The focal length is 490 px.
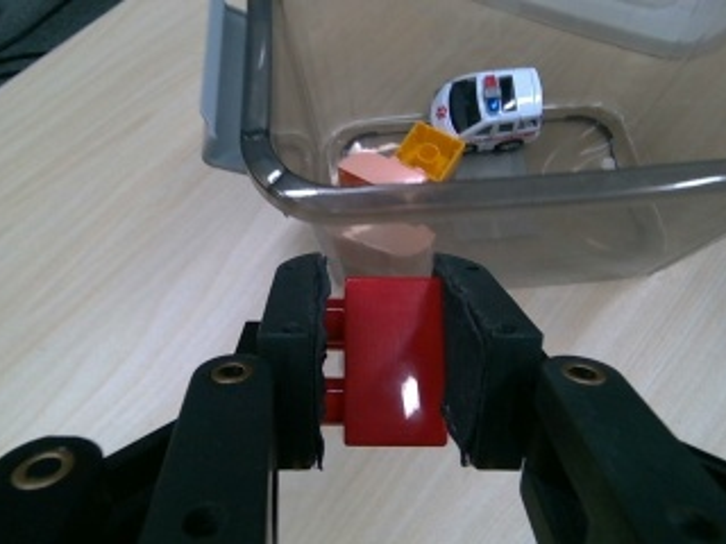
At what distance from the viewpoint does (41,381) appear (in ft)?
0.87

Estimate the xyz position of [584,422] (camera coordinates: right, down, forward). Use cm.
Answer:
(2.7, 1.8, 6.1)

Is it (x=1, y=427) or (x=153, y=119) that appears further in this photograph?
(x=153, y=119)

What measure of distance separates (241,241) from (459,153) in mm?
140

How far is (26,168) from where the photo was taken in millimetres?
326

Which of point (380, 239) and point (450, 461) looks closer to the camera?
point (380, 239)

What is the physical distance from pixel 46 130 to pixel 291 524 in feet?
1.03

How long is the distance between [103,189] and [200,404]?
0.30 m

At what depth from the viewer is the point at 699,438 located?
0.25m

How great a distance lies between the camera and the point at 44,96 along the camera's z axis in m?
0.35

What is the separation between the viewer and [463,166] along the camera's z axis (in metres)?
0.31

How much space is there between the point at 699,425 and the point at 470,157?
190mm

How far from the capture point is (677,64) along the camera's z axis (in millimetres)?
348

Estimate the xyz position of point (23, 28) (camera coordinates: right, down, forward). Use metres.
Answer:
(-0.929, -0.668, 1.287)

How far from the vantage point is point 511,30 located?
36.5cm

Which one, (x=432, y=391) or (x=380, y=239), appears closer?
(x=432, y=391)

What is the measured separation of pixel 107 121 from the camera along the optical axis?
1.120 ft
